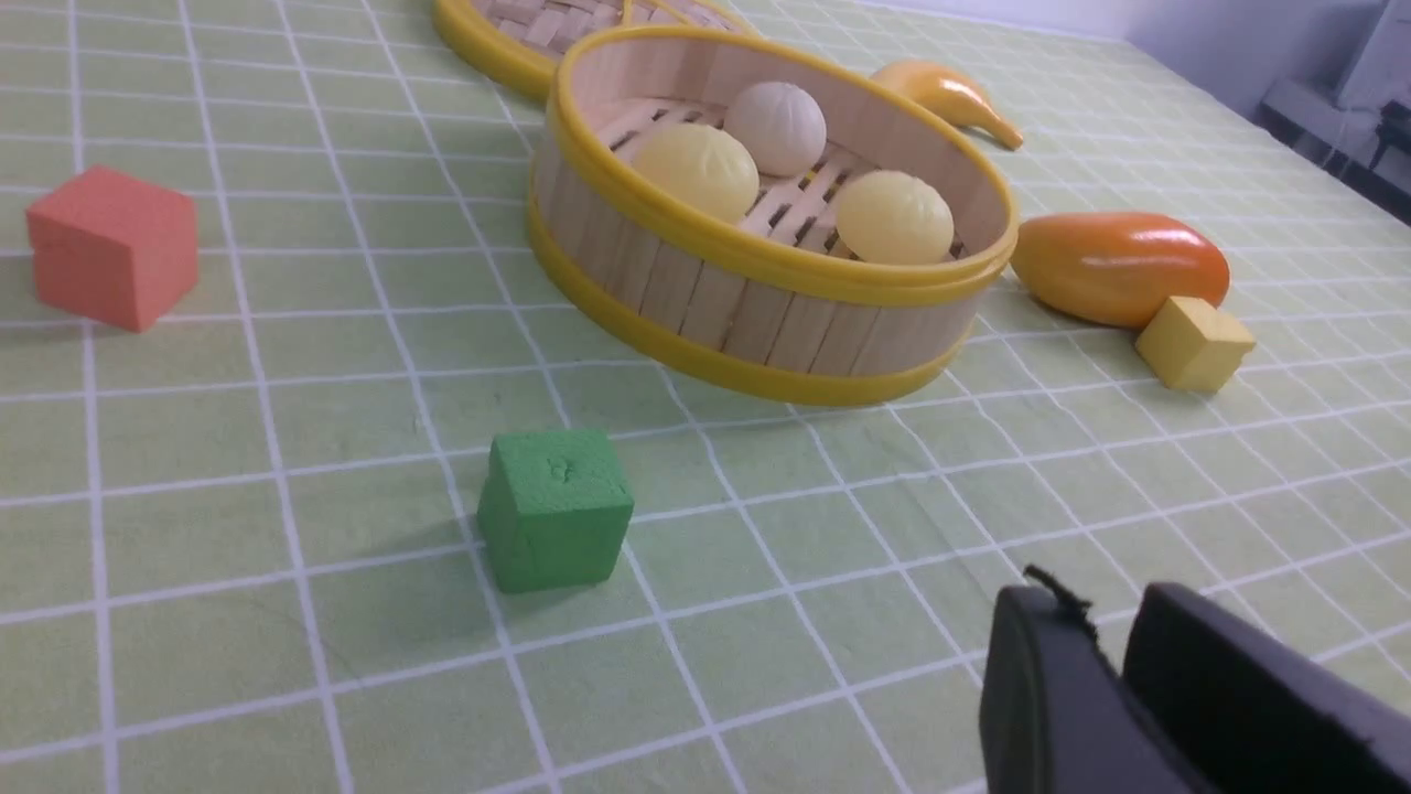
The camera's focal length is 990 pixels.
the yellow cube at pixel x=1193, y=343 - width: 0.046 meters
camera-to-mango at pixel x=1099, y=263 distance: 0.495 meters
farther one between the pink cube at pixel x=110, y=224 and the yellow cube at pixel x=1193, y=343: the yellow cube
